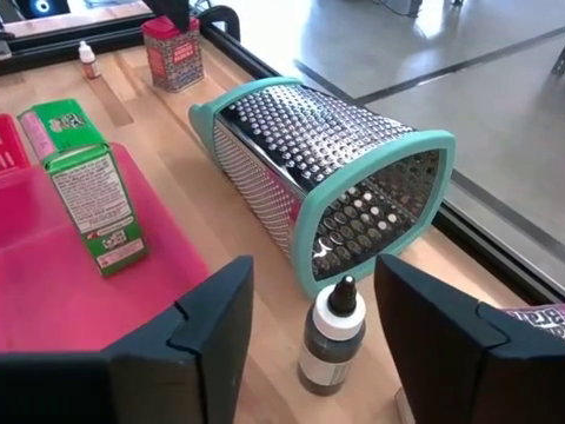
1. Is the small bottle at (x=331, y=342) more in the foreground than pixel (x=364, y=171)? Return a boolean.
True
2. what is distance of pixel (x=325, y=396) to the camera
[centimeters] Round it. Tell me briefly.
In camera coordinates, pixel (x=325, y=396) has a depth of 26 centimeters.
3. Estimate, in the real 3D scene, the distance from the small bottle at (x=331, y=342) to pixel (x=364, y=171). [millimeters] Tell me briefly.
The vector from the small bottle at (x=331, y=342) to pixel (x=364, y=171) has a length of 105 millimeters.
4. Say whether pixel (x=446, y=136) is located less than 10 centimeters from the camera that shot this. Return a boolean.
False
